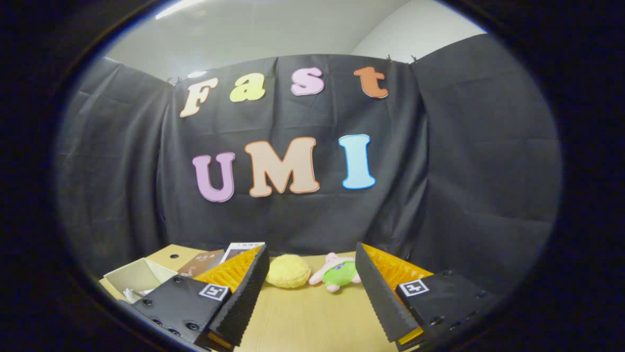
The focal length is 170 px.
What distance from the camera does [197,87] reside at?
0.889 metres

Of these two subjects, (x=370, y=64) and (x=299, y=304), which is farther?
(x=370, y=64)

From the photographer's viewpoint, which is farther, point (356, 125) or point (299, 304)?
point (356, 125)

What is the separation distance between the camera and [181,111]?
34.97 inches

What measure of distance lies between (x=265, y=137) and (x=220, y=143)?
285 mm

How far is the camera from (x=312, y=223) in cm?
88.3

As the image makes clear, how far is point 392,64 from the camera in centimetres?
84.7

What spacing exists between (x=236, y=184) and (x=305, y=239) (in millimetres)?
521

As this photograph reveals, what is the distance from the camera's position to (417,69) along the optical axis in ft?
2.655

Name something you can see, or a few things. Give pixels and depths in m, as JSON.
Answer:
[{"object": "yellow plush", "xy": [288, 270], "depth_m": 0.496}, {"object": "pink-and-green plush toy", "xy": [337, 273], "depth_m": 0.464}]

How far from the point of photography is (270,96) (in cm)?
87.9

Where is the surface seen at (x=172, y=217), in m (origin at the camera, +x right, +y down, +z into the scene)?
(-0.956, 0.315, 0.864)

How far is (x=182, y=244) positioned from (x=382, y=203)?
1314 millimetres

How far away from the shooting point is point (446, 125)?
688 millimetres

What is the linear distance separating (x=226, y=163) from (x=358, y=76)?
0.983m

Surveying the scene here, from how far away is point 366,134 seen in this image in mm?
877

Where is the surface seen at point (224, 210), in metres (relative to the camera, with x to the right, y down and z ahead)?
(-0.525, 0.233, 0.922)
